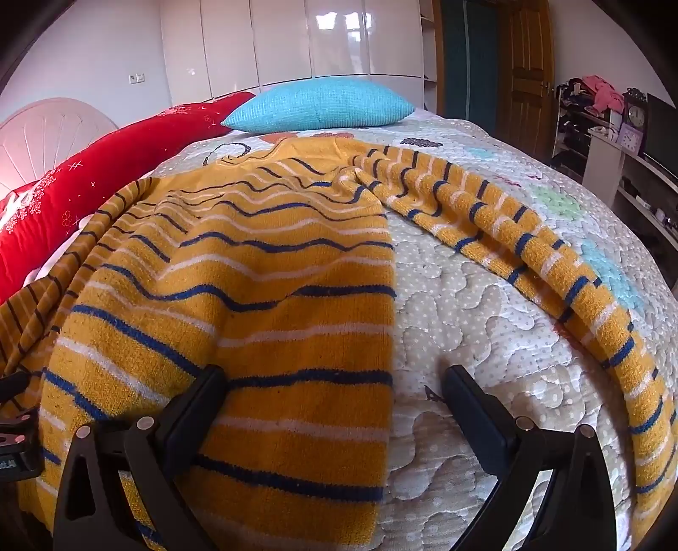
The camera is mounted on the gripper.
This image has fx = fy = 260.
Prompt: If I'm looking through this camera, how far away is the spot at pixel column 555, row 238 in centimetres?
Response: 13.5 cm

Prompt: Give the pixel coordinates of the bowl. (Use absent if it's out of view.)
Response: absent

